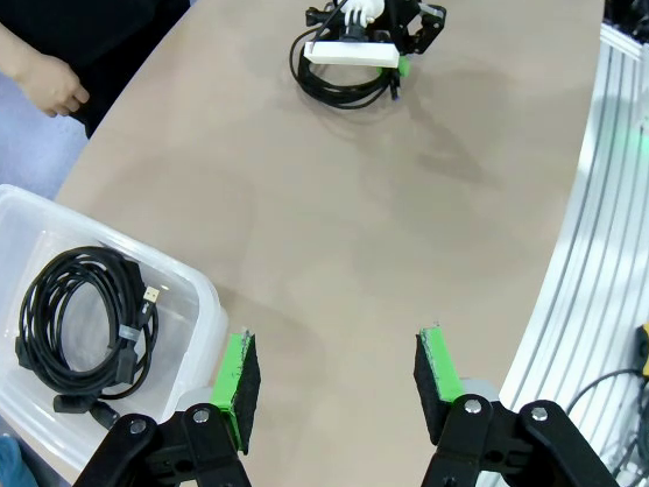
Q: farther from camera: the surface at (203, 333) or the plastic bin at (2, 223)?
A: The plastic bin at (2, 223).
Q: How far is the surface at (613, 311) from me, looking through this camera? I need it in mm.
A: 536 mm.
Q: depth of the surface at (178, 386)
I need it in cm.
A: 31.3 cm.
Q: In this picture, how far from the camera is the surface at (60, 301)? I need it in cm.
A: 42.6 cm.
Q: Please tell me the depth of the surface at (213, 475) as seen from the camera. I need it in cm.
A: 8.1 cm.
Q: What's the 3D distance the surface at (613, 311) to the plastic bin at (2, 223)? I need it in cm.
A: 84.4 cm.
